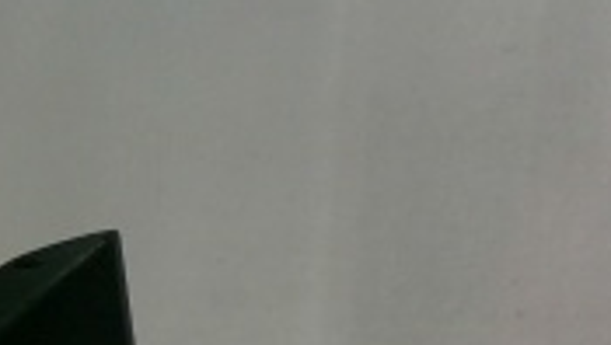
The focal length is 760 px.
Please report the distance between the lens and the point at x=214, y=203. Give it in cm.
~20 cm
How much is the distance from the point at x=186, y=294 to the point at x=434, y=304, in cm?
~6 cm
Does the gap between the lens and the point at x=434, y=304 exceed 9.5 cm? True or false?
true
